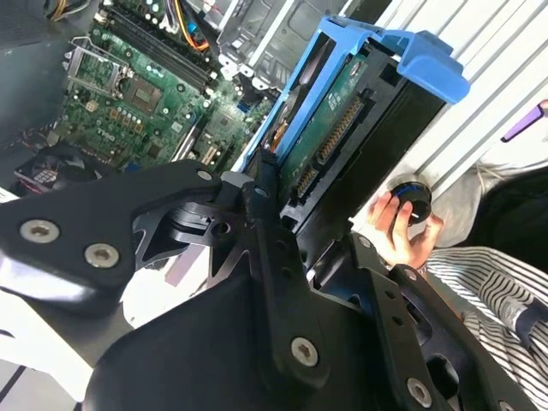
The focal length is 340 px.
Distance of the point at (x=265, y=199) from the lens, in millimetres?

about 115 millimeters

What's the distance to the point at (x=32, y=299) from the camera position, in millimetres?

about 61 millimeters

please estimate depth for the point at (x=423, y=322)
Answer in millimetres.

about 104 millimeters

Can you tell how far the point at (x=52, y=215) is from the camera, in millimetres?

about 69 millimeters

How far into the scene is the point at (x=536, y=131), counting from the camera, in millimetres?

about 643 millimeters

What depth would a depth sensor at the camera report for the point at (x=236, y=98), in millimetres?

about 452 millimeters

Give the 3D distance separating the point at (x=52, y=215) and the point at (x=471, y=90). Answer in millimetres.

about 518 millimeters

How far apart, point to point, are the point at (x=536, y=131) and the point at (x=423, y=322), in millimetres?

about 729 millimeters

